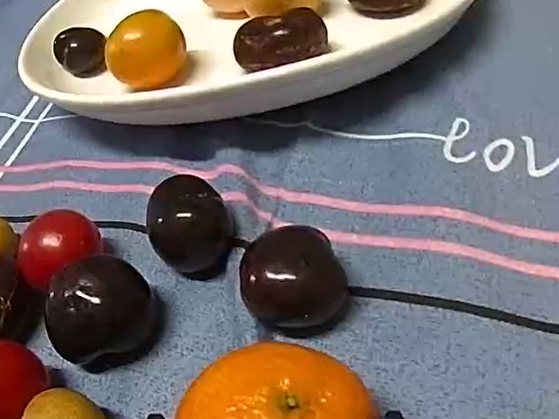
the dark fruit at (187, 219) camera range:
0.16 m.
